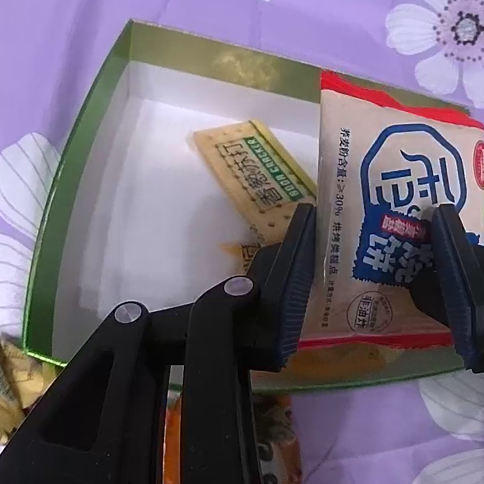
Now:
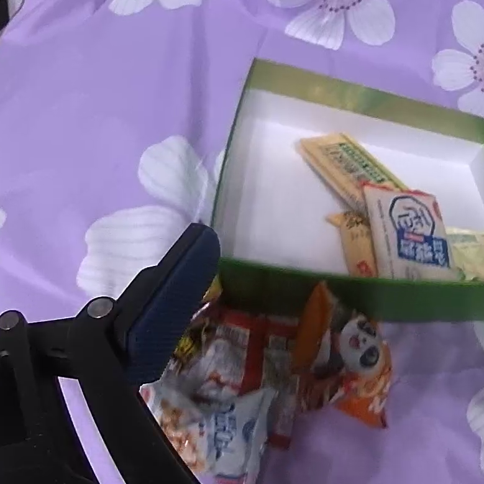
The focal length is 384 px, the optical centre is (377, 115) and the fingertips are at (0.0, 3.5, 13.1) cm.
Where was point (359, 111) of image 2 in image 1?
[276, 90]
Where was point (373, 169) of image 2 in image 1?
[286, 176]
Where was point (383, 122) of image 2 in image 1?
[307, 104]
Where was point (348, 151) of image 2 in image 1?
[255, 150]
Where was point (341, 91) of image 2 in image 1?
[252, 63]
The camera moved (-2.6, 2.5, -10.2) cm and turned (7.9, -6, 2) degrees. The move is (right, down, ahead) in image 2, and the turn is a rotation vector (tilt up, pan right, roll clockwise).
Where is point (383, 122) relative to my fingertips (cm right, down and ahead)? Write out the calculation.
Match in image 1: (307, 104)
Lens distortion: small
With the camera's turn undone = (307, 104) rotated by (-7.9, 6, -2) degrees = (348, 159)
Parallax in y = 159 - 122 = 37 px
Pixels from centre = 159 - 115 = 44 px
Depth = (focal length · move down - pixels from centre · move ahead) / parallax = (384 · 2.5 - 44 · (-10.2)) / 37 = (960 - (-448.8)) / 37 = 1408.8 / 37 = 38.1 cm
Right of the camera = (x - centre x) · depth / focal length = (383 - 377) · 38.1 / 384 = 0.6 cm
Down from the camera = (y - centre y) · depth / focal length = (122 - 115) · 38.1 / 384 = 0.7 cm
Offset = (right, down, depth) - fingertips = (0.6, 0.7, 38.1) - (0.0, 3.5, 13.1) = (0.6, -2.8, 25.0) cm
If I closed now, would that point be between the fingertips? no
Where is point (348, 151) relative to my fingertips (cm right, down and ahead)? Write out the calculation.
Match in image 1: (255, 150)
Lens distortion: small
With the camera's turn undone = (255, 150) rotated by (-7.9, 6, -2) degrees = (298, 206)
Parallax in y = 206 - 151 = 55 px
Pixels from centre = 206 - 115 = 91 px
Depth = (focal length · move down - pixels from centre · move ahead) / parallax = (384 · 2.5 - 91 · (-10.2)) / 55 = (960 - (-928.2)) / 55 = 1888.2 / 55 = 34.3 cm
Right of the camera = (x - centre x) · depth / focal length = (348 - 377) · 34.3 / 384 = -2.6 cm
Down from the camera = (y - centre y) · depth / focal length = (151 - 115) · 34.3 / 384 = 3.2 cm
Offset = (right, down, depth) - fingertips = (-2.6, 3.2, 34.3) - (0.0, 3.5, 13.1) = (-2.6, -0.3, 21.2) cm
If I closed now, would that point be between the fingertips? no
